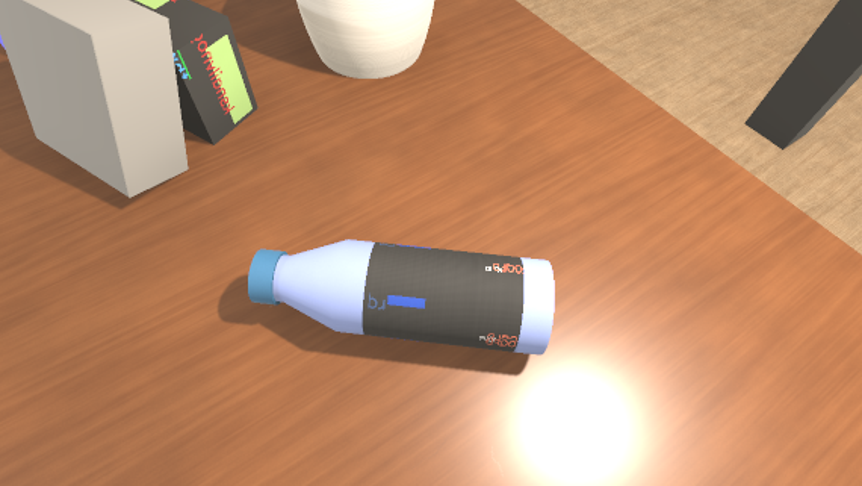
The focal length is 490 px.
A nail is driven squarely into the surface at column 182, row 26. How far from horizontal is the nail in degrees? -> about 90°
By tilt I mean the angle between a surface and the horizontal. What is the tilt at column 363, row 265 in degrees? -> about 1°
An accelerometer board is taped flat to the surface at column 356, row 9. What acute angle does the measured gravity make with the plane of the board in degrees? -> about 3°
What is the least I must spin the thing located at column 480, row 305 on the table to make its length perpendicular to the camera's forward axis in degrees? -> about 5°
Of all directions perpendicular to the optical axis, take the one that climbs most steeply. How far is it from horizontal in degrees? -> about 32°
